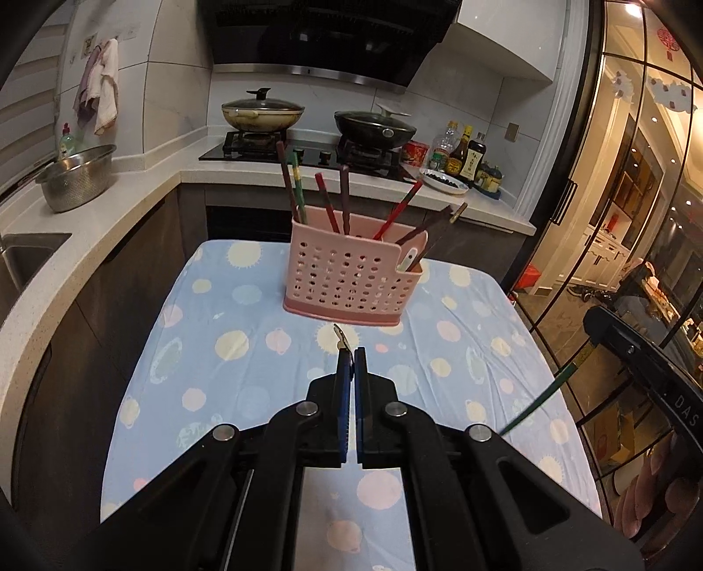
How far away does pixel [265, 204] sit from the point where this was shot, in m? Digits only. 0.758
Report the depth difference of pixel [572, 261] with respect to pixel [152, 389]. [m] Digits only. 1.712
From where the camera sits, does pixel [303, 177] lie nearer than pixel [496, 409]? Nope
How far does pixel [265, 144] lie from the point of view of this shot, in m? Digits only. 0.876
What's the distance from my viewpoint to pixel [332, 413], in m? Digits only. 0.080
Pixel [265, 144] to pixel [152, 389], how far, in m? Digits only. 0.912
